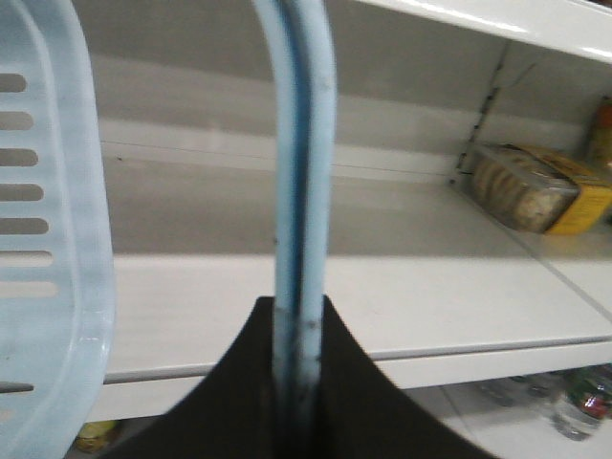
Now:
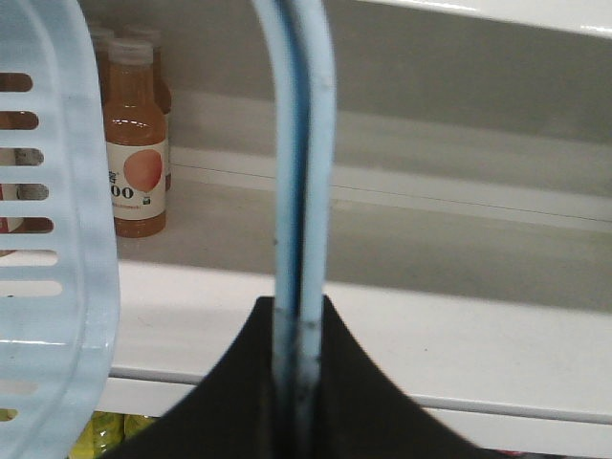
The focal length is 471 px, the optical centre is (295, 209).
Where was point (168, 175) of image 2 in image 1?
out of view
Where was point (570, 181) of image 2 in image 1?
[383, 137]
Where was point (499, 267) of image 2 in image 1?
hidden
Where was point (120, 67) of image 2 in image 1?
out of view
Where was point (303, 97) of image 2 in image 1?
moved
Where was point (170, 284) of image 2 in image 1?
out of view
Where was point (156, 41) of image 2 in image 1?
out of view
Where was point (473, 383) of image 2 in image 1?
hidden
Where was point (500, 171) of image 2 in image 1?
hidden
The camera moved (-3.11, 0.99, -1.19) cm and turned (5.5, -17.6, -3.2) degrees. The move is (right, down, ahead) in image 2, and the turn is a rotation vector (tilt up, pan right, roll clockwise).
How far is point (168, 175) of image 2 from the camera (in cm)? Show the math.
Same point in image 1: out of view, so can't triangulate
Estimated depth ≈ 57.1 cm
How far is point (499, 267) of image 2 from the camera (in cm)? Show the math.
Same point in image 1: hidden, so can't triangulate
Estimated depth ≈ 54.1 cm
